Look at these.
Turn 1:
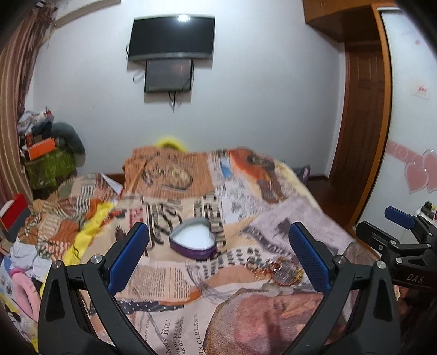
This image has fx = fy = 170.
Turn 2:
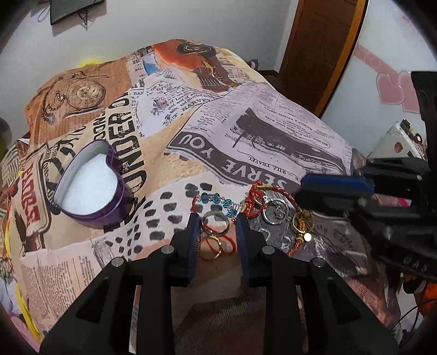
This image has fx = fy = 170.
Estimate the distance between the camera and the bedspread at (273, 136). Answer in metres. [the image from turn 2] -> 0.221
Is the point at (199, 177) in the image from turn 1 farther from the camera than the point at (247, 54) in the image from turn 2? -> No
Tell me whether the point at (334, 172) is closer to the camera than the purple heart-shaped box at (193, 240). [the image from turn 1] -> No
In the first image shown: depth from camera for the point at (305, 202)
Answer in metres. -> 0.505
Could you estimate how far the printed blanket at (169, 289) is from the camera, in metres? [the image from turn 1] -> 0.228
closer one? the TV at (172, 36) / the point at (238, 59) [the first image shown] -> TV at (172, 36)
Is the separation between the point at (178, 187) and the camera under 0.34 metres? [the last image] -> Yes
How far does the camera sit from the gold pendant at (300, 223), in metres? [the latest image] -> 0.122
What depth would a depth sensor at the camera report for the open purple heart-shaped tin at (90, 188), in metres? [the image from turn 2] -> 0.145
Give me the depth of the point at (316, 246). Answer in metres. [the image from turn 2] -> 0.106
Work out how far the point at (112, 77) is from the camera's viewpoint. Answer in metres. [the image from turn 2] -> 0.412
